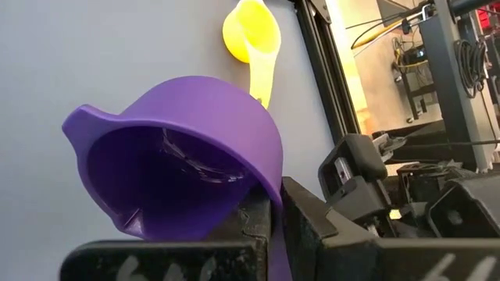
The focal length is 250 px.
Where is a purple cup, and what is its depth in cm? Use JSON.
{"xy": [174, 156], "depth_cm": 13.6}
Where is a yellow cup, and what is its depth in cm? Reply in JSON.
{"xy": [251, 28], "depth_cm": 30.3}
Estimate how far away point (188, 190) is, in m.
0.13
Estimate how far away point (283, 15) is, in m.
0.41
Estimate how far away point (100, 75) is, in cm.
21.5
